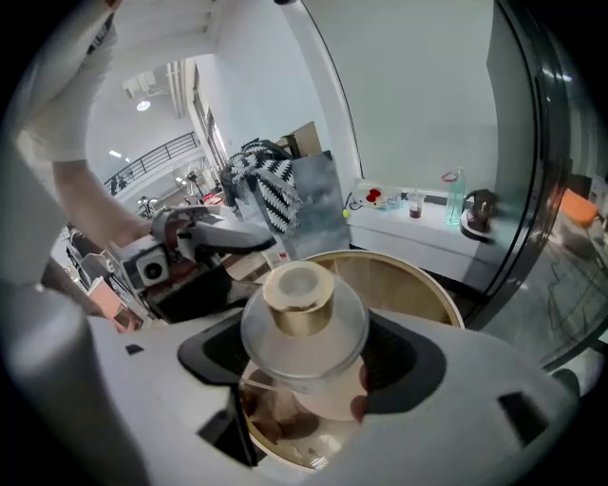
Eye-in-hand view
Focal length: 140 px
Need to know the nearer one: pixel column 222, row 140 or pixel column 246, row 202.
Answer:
Pixel column 246, row 202, by the look of it.
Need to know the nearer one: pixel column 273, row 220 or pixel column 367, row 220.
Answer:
Pixel column 273, row 220, by the look of it.
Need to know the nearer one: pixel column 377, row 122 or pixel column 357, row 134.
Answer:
Pixel column 377, row 122, by the look of it.
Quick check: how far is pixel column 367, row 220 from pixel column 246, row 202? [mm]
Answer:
The distance is about 729 mm.
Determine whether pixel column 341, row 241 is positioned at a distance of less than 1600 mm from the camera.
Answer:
Yes.
